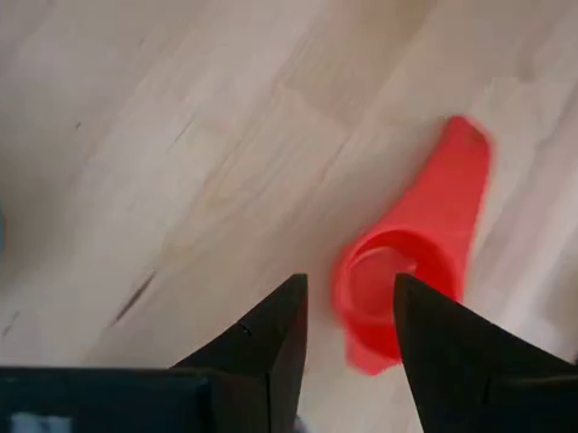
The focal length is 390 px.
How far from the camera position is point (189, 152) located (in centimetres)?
19.3

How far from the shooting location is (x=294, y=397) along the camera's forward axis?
81 mm

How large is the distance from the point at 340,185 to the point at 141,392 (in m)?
0.174

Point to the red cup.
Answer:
[411,268]

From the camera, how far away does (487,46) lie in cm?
21.2

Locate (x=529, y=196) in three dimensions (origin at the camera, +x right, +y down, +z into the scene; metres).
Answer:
(0.139, -0.012, 0.217)

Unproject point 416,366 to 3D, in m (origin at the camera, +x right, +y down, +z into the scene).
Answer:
(0.029, 0.034, 0.086)

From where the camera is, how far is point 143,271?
19.4cm

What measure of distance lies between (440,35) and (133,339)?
225 mm

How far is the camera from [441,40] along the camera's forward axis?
20.8cm

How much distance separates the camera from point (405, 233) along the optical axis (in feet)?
0.620

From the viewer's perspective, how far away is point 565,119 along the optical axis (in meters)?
0.220

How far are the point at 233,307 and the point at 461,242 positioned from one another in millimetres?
121

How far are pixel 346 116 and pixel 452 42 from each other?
0.075 metres

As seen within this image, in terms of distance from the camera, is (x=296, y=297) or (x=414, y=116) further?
(x=414, y=116)

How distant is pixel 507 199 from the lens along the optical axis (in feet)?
0.705

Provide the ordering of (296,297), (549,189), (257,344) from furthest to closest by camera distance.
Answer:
(549,189) > (296,297) > (257,344)

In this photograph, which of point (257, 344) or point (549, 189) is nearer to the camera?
point (257, 344)
